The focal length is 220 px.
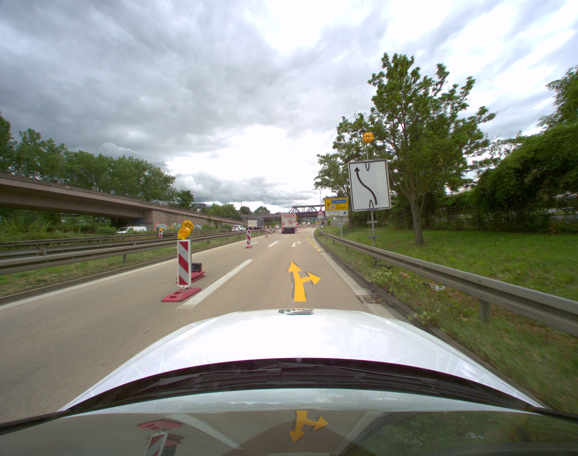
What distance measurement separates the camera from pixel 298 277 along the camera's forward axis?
6485mm

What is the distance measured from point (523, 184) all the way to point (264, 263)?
39.5 feet

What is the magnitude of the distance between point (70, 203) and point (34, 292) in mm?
35692

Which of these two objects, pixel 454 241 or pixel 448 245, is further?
pixel 454 241

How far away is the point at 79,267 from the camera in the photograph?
760 centimetres

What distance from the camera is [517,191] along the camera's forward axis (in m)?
9.95

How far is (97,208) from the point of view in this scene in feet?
111

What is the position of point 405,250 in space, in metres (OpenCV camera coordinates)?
(5.20, 1.10, 10.03)

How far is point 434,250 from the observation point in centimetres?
879

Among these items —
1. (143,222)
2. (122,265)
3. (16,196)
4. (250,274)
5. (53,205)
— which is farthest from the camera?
(143,222)

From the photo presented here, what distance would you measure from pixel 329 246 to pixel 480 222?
9020 mm

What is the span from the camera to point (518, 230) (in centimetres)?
1069

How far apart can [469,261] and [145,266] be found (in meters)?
11.7

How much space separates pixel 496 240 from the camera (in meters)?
8.96

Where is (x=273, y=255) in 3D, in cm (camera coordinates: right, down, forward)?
(-105, 151, 1145)

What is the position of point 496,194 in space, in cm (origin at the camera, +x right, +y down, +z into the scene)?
(937, -149, 993)

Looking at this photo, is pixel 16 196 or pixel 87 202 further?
pixel 87 202

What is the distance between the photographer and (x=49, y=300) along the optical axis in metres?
4.76

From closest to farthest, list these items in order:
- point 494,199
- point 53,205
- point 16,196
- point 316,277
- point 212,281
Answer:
point 212,281 < point 316,277 < point 494,199 < point 16,196 < point 53,205

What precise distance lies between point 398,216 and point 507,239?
15369 millimetres

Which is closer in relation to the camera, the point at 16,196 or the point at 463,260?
the point at 463,260

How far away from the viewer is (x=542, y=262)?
5.33 m

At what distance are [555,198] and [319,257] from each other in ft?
33.6
